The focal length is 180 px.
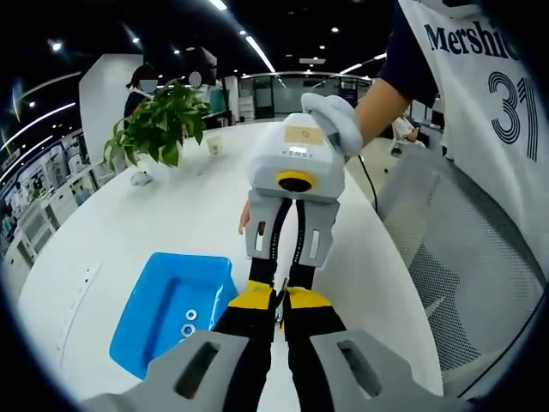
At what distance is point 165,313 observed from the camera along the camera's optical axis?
17.7cm

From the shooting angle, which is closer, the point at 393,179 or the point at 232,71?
the point at 393,179

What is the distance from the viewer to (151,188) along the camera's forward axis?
523 mm

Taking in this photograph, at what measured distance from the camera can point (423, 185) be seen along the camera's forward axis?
245 millimetres

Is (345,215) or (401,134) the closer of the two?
(345,215)

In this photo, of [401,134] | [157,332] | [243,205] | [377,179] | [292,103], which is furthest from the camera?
[292,103]

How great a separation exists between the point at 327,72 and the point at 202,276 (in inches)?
270.82

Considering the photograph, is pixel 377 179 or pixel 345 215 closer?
pixel 345 215

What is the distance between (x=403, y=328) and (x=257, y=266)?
196mm

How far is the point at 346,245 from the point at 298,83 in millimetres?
6539

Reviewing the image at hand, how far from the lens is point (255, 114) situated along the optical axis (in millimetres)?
5722

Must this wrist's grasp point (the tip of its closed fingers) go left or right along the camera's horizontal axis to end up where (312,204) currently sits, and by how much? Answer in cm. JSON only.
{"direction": "right", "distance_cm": 3.0}

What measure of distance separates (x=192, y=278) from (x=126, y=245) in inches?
8.55

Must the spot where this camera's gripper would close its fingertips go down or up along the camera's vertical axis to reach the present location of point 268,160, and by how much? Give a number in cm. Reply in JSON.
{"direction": "up", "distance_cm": 8.9}

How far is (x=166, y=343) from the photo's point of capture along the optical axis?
141mm

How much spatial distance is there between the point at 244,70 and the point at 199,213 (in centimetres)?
634.6

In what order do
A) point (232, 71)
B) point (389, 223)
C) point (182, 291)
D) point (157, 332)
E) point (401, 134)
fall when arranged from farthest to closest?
point (232, 71)
point (401, 134)
point (389, 223)
point (182, 291)
point (157, 332)

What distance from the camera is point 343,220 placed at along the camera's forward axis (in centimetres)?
33.0

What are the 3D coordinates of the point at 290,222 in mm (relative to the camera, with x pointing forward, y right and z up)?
(335, 25, -29)

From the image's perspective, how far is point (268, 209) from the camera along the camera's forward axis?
0.17 m

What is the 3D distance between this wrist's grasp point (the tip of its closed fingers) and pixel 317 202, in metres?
0.09

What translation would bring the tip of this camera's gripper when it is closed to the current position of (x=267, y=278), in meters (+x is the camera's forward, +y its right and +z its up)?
(0.040, -0.012, -0.006)

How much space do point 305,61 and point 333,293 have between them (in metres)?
6.26

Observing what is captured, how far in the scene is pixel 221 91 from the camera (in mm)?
1446

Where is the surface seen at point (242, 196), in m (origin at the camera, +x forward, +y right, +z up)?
(0.427, -0.083, 0.024)

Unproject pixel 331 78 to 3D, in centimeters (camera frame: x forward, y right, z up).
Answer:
(488.1, 187.0, 441.2)

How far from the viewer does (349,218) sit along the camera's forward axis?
33.2cm
